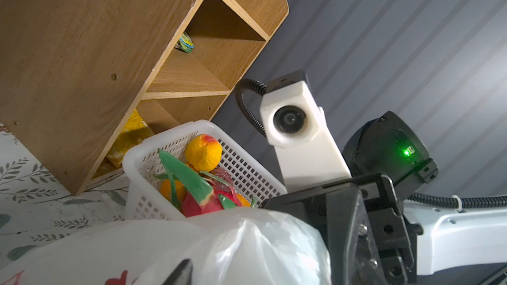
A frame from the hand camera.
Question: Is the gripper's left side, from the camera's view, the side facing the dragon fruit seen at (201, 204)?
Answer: yes

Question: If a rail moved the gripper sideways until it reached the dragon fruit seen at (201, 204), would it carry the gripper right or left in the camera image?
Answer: left

